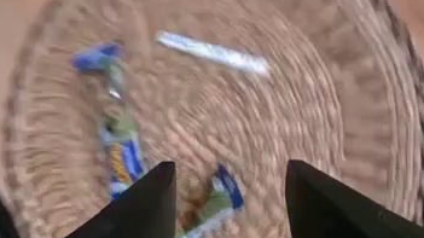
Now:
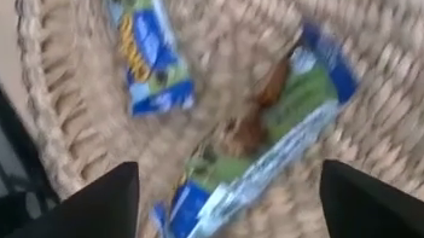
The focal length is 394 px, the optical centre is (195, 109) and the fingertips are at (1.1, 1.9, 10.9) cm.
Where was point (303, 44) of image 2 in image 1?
[217, 174]
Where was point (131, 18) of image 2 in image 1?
[120, 145]
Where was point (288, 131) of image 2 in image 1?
[206, 219]
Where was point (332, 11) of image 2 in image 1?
[232, 160]
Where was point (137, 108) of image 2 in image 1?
[115, 196]
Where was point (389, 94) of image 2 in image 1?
[256, 205]
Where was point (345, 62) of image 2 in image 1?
[238, 186]
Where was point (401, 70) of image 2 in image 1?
[262, 195]
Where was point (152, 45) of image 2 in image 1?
[131, 161]
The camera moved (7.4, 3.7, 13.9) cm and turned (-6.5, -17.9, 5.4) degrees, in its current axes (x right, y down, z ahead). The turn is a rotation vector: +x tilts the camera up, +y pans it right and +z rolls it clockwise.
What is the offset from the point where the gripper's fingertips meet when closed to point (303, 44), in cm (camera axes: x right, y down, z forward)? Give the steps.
Same point in image 1: (217, 174)
Lens distortion: small
With the camera's turn undone = (217, 174) rotated by (6.5, 17.9, -5.4) degrees = (350, 123)
Disparity in y = 123 - 44 = 79 px
Pixels from centre = 123 - 109 = 14 px
Depth = (focal length × move down - pixels from centre × move ahead) / disparity = (394 × 3.7 - 14 × 13.9) / 79 = (1457.8 - 194.6) / 79 = 1263.2 / 79 = 16.0 cm
Right of the camera = (x - centre x) × depth / focal length = (303 - 195) × 16.0 / 394 = 4.4 cm
Down from the camera = (y - centre y) × depth / focal length = (44 - 109) × 16.0 / 394 = -2.6 cm
From the fingertips = (right, down, depth) - fingertips = (4.4, -2.6, 16.0) - (1.1, 1.9, 10.9) = (3.3, -4.5, 5.1) cm
Between the fingers? no
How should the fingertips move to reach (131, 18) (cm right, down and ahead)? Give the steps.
Same point in image 1: (120, 145)
Lens distortion: small
With the camera's turn undone = (120, 145) rotated by (6.5, 17.9, -5.4) degrees = (246, 101)
Disparity in x = 246 - 131 = 115 px
Pixels from centre = 246 - 195 = 51 px
Depth = (focal length × move right - pixels from centre × move ahead) / disparity = (394 × 7.4 - 51 × 13.9) / 115 = (2915.6 - 708.9) / 115 = 2206.7 / 115 = 19.2 cm
Right of the camera = (x - centre x) × depth / focal length = (131 - 195) × 19.2 / 394 = -3.1 cm
Down from the camera = (y - centre y) × depth / focal length = (18 - 109) × 19.2 / 394 = -4.4 cm
From the fingertips = (right, down, depth) - fingertips = (-3.1, -4.4, 19.2) - (1.1, 1.9, 10.9) = (-4.2, -6.3, 8.3) cm
Between the fingers? no
